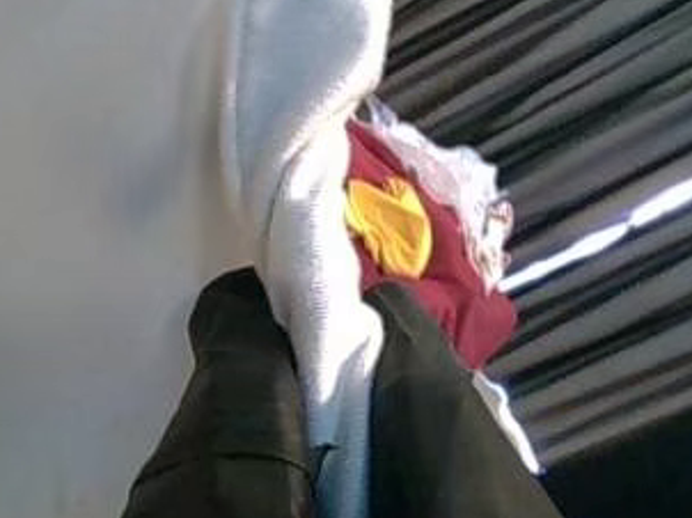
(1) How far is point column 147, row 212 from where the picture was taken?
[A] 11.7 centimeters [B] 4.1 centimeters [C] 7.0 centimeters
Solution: A
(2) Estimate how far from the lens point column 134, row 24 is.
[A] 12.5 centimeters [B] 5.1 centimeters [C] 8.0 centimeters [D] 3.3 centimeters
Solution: A
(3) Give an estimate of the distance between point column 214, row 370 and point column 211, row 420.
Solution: 0.6 centimeters
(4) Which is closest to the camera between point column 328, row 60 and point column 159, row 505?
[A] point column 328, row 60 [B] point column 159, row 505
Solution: B
